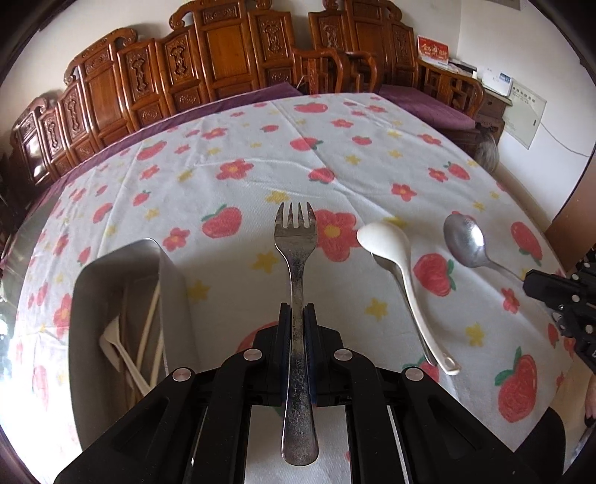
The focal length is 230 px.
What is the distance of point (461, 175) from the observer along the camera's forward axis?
0.301 metres

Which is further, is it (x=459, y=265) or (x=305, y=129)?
(x=305, y=129)

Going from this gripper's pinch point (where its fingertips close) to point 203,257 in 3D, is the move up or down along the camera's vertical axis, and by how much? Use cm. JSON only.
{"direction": "up", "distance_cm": 3.0}

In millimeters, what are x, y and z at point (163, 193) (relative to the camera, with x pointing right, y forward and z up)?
(-207, 301, 92)

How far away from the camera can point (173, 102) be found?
2.806 feet

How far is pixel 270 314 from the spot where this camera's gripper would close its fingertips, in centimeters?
6.7

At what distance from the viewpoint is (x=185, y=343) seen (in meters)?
0.156

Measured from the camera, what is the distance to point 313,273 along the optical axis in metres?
0.212

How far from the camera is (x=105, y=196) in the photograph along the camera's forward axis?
1.068 feet

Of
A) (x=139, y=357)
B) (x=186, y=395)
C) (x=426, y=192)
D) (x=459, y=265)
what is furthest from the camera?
(x=426, y=192)

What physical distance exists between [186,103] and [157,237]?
1.057 meters

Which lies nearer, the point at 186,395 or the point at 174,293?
the point at 186,395

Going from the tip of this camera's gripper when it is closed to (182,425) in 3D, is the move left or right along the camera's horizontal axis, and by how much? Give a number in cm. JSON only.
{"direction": "left", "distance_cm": 3.3}

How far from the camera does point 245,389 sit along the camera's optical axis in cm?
6.5

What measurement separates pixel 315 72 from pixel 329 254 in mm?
892

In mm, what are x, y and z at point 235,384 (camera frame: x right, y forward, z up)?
(-20, 64, -43)

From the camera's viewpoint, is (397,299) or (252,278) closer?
(397,299)

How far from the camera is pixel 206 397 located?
0.212 feet

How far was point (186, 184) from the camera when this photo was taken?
30.8cm

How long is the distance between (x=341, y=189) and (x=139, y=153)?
0.477 metres

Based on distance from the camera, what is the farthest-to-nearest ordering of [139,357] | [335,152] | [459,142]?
[459,142]
[335,152]
[139,357]

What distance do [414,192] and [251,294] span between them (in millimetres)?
243

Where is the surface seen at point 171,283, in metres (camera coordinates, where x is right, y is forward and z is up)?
(-0.106, 0.171, -0.025)

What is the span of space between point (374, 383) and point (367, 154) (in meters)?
0.342

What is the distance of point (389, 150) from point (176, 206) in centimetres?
34.4

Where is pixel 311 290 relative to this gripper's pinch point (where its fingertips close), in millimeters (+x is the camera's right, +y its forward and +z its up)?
(12, 72, 1)

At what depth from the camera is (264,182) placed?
0.294 m
